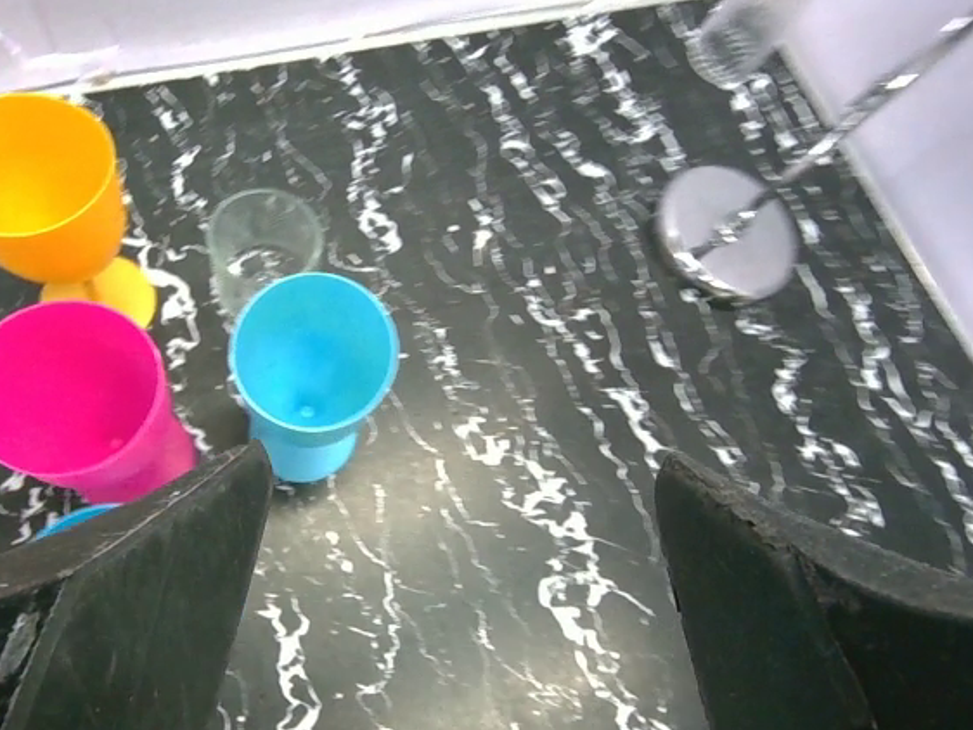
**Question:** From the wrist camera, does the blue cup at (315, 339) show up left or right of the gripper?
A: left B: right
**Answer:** A

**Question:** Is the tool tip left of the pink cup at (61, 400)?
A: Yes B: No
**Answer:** B

